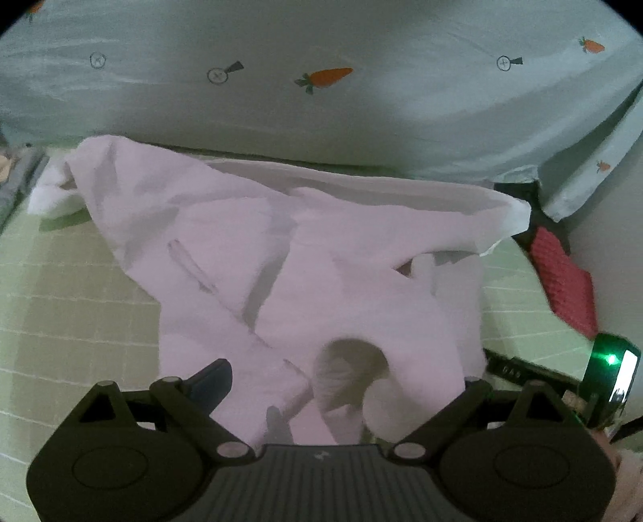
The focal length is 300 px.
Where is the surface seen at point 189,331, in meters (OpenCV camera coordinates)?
(-0.127, 0.049, 0.262)

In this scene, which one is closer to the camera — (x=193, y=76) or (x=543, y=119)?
(x=193, y=76)

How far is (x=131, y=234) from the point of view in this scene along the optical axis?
308 millimetres

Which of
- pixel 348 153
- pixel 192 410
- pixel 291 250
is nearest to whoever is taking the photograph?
pixel 192 410

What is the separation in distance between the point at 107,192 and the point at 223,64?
0.719 ft

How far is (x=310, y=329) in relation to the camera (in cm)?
28.7

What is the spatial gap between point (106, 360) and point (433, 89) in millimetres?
526

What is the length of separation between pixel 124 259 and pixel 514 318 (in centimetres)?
57.1

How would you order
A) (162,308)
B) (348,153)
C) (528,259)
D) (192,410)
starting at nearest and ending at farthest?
(192,410) → (162,308) → (348,153) → (528,259)

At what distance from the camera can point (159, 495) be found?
0.127 feet

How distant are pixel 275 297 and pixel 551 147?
0.65 m

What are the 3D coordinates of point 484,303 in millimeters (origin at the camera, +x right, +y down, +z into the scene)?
(252, 36, 417)

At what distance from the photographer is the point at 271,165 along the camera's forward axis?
1.230 ft

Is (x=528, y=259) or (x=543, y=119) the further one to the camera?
(x=528, y=259)

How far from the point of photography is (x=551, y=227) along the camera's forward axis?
568 mm

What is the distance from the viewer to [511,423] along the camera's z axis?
62 millimetres

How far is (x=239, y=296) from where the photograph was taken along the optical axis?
292mm

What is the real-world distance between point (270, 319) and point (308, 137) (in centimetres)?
26.3

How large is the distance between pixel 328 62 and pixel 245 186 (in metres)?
0.20

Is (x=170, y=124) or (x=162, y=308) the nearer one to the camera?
(x=162, y=308)

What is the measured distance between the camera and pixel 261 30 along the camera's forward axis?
24.3 centimetres

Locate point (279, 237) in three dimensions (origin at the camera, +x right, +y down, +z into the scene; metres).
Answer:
(-0.051, -0.051, 0.349)

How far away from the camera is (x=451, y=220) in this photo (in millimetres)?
364
